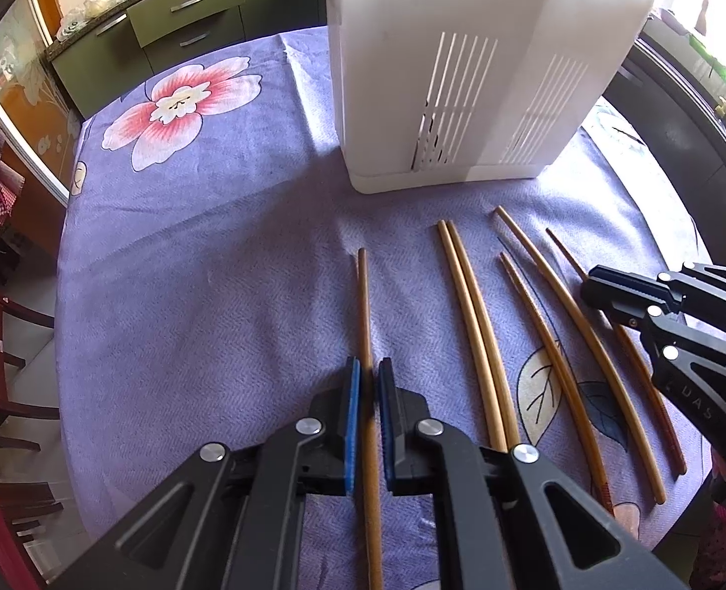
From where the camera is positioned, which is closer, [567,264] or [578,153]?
[567,264]

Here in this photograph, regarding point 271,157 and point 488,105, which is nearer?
point 488,105

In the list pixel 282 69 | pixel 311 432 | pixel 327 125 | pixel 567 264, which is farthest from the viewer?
pixel 282 69

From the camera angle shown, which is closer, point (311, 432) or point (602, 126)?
point (311, 432)

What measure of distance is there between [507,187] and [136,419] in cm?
24.7

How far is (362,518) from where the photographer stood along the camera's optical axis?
0.106 m

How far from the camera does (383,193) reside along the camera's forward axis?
0.160 m

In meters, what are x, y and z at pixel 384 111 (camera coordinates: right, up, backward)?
(0.008, 0.073, -0.106)

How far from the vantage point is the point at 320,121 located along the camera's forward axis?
181mm

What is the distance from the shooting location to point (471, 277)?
0.467ft

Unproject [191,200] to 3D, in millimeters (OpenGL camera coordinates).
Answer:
(-104, 57, -159)

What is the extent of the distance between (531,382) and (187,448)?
16.6cm

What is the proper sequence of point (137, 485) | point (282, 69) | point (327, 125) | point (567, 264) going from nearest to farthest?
point (137, 485), point (567, 264), point (327, 125), point (282, 69)

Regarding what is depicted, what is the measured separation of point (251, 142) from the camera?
0.176 m

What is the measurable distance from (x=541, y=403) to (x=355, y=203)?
0.140 m

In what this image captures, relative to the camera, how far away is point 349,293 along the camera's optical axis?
14.1 cm

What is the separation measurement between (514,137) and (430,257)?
79mm

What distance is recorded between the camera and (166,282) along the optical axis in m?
0.140

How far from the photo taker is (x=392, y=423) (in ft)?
0.266

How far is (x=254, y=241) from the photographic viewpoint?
14.9 centimetres

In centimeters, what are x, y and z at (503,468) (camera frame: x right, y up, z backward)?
(3.7, -4.5, -6.5)

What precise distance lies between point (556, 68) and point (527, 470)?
0.148 meters

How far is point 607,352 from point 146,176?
320mm
